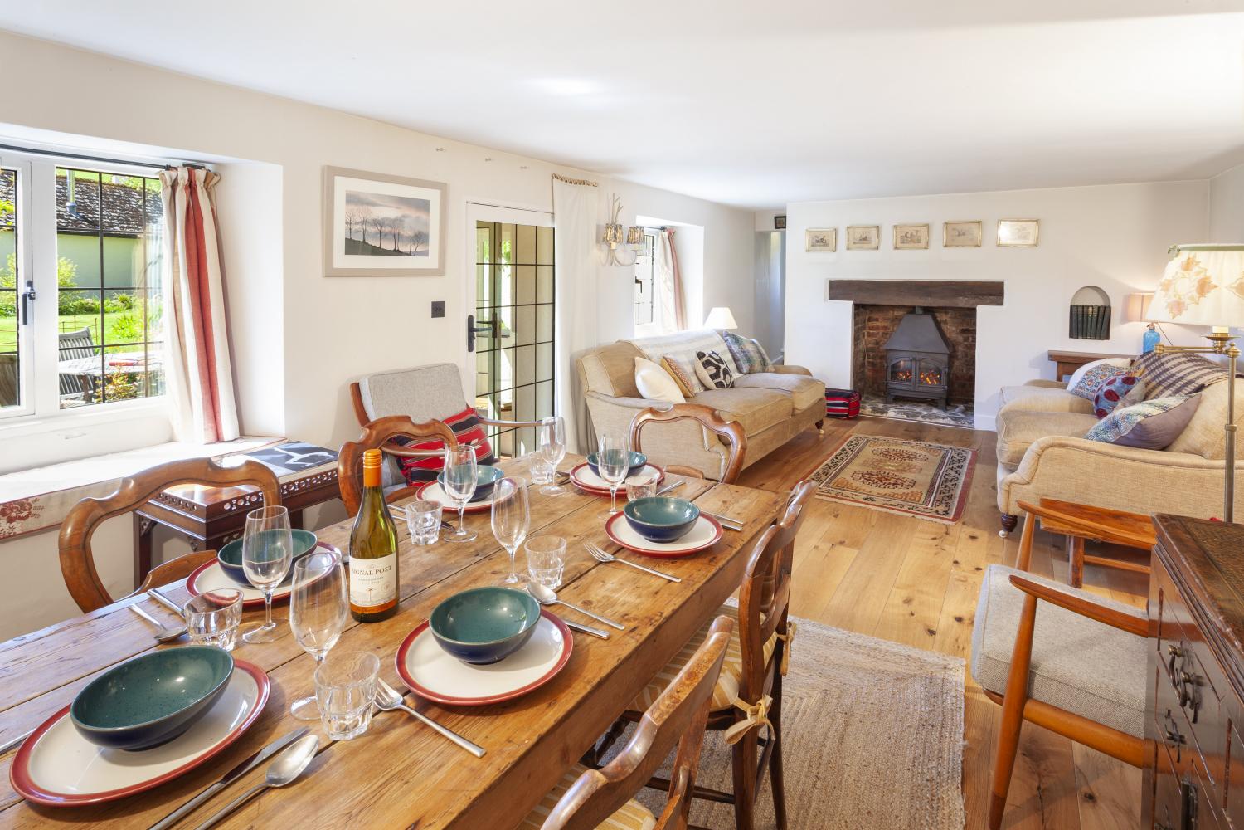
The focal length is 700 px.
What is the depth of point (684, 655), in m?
1.64
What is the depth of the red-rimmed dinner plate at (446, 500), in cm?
197.5
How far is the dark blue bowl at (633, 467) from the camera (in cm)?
216.6
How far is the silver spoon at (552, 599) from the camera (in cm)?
140.4
